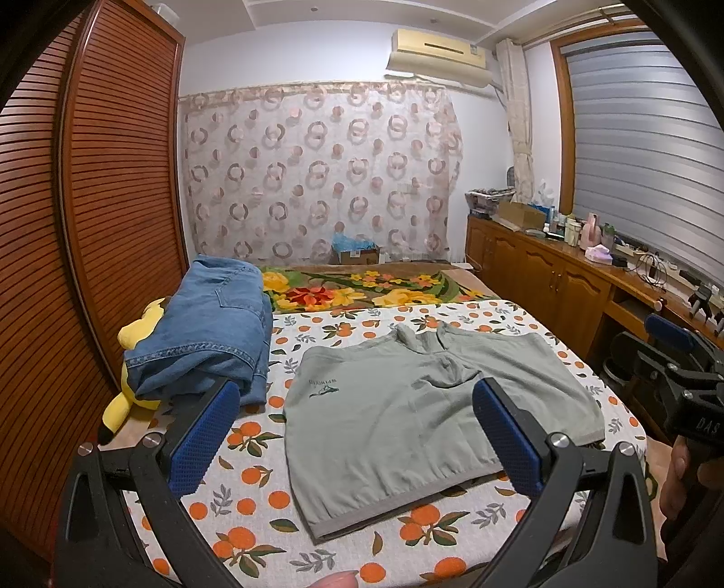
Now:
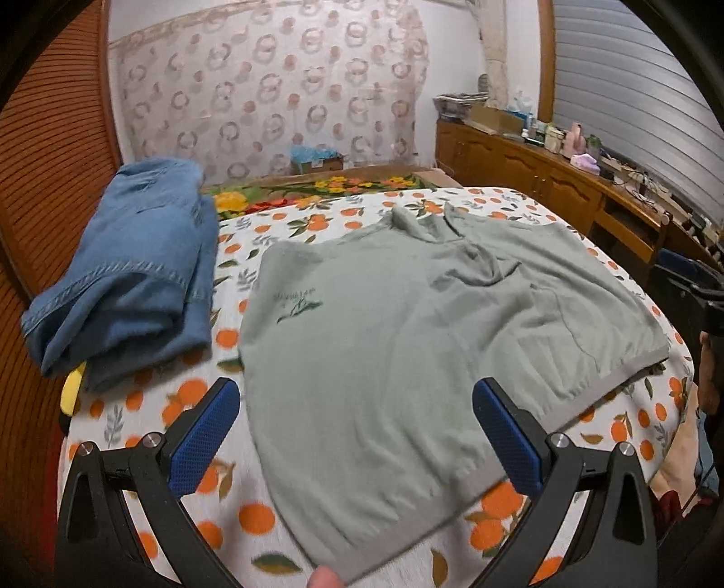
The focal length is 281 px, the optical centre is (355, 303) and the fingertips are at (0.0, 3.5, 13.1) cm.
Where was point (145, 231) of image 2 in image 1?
[230, 326]
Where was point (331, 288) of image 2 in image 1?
[345, 381]
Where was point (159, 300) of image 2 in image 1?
[239, 372]
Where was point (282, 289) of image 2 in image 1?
[315, 377]
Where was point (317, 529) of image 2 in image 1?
[314, 507]
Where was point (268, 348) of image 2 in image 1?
[302, 411]
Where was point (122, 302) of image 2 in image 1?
[214, 368]
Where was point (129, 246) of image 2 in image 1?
[221, 334]
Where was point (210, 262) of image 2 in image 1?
[267, 349]
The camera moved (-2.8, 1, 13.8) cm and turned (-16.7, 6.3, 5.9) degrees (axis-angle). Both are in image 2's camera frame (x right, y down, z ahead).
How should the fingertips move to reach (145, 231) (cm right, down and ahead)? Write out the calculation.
In image 1: (230, 326)
Lens distortion: too large to triangulate
Depth ≈ 17.0 cm
Right of the camera ≈ -16.6 cm
Down from the camera ≈ -5.7 cm
Offset = (right, down, depth) - fingertips = (-16.6, -5.7, 17.0) - (0.0, 3.5, 13.1) = (-16.6, -9.2, 3.9) cm
Is that point where the fingertips would close? no
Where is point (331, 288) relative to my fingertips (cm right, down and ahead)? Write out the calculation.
In image 1: (345, 381)
Lens distortion: too large to triangulate
Depth ≈ 24.4 cm
Right of the camera = (x - centre x) · depth / focal length = (331 - 355) · 24.4 / 281 = -2.1 cm
Down from the camera = (y - centre y) · depth / focal length = (288 - 303) · 24.4 / 281 = -1.3 cm
Offset = (right, down, depth) - fingertips = (-2.1, -1.3, 24.4) - (0.0, 3.5, 13.1) = (-2.1, -4.8, 11.3) cm
Is that point where the fingertips would close? no
